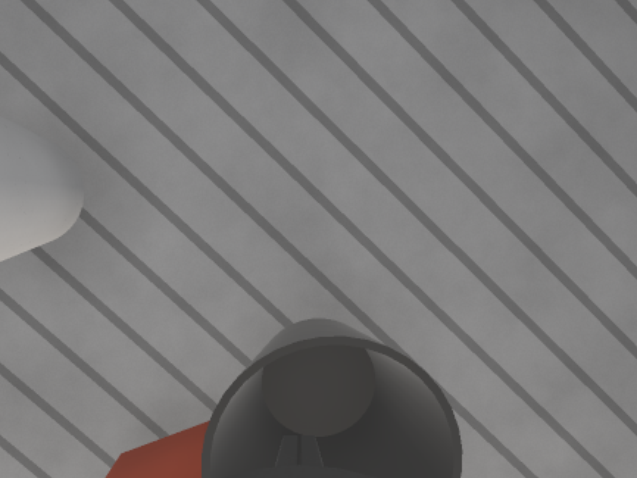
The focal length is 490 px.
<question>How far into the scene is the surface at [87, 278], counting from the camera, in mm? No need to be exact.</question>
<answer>approx. 237mm</answer>
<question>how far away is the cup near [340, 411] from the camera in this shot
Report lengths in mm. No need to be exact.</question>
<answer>approx. 246mm</answer>
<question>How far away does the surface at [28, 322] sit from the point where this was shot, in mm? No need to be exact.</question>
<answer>approx. 237mm</answer>
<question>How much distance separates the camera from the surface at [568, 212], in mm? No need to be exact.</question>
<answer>approx. 250mm</answer>
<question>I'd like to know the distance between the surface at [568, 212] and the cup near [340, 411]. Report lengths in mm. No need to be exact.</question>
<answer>approx. 152mm</answer>
